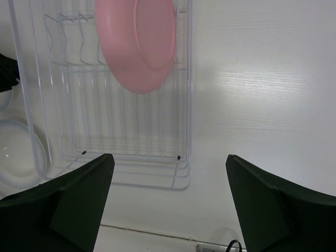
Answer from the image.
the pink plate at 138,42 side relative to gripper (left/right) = Left
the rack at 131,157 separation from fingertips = 0.36 m
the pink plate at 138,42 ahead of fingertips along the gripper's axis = 0.18 m
